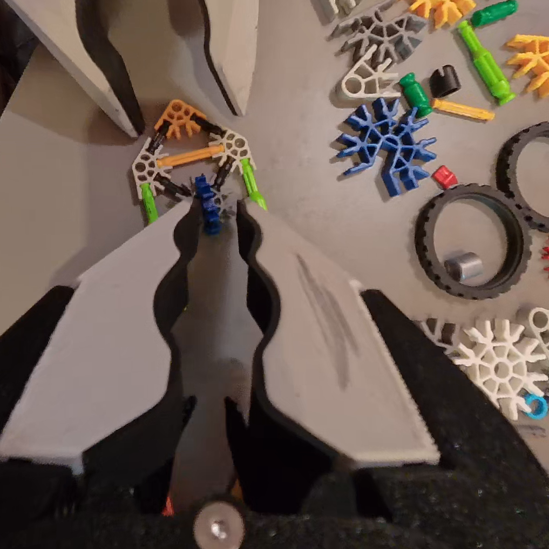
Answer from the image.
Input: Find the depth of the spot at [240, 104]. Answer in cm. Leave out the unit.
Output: 14.2
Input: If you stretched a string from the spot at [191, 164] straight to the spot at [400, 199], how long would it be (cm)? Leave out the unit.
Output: 8.3
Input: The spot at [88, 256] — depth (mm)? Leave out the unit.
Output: 150
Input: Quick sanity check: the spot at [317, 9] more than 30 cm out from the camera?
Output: no
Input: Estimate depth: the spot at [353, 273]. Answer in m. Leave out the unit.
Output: 0.173
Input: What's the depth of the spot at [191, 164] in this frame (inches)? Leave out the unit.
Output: 6.3
